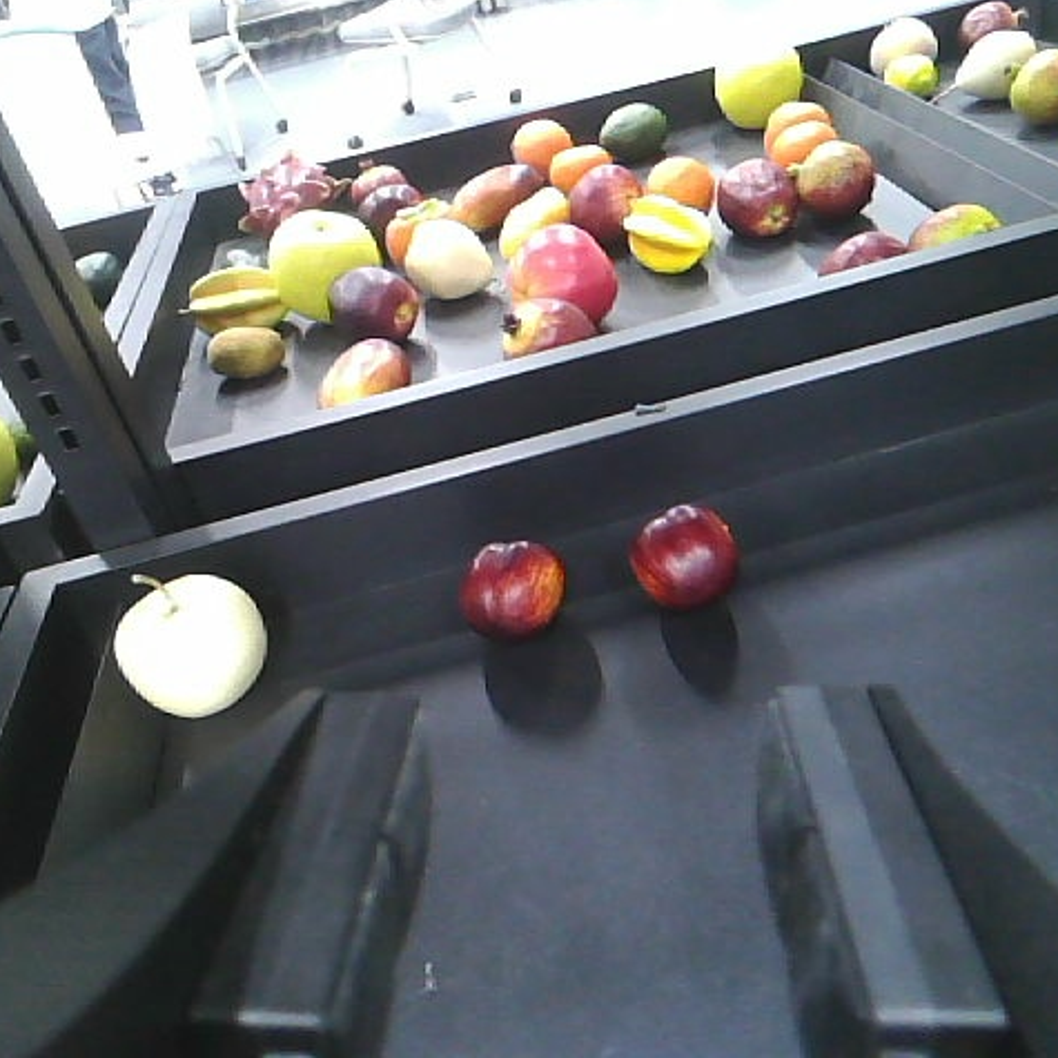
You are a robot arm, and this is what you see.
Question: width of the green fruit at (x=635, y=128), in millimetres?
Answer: 84

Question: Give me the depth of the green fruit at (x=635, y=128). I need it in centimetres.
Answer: 137.6

